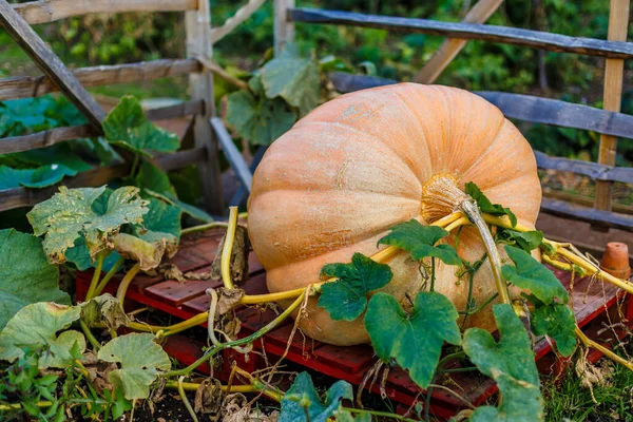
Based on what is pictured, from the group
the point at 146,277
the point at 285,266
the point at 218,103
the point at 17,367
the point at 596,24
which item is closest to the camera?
the point at 17,367

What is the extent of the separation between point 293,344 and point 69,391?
69cm

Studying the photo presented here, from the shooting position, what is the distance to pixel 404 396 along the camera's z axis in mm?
2236

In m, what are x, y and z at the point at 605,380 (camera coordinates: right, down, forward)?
(0.96, 0.56, 2.56)

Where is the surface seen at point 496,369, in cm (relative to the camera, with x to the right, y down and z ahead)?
(44, 39, 188)

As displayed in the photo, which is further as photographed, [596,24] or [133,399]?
[596,24]

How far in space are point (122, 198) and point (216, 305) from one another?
588 mm

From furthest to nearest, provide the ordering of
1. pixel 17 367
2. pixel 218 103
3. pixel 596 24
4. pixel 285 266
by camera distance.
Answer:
pixel 596 24 > pixel 218 103 > pixel 285 266 > pixel 17 367

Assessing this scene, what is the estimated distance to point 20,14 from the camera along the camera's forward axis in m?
3.04

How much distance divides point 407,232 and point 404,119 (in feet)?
1.48

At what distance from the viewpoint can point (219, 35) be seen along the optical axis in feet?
13.1

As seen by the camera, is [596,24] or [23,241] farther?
[596,24]

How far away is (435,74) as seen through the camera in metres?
3.72

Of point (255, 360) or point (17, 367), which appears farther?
point (255, 360)

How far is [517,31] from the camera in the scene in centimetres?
330

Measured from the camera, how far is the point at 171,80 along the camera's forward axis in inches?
312

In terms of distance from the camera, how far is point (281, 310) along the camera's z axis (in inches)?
105

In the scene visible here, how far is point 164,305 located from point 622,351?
1661 mm

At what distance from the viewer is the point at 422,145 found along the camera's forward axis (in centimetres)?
246

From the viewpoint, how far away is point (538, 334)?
6.97ft

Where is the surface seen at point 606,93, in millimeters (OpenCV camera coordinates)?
(1178, -478, 3141)

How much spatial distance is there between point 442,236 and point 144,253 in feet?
3.79

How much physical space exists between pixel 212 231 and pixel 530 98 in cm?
153
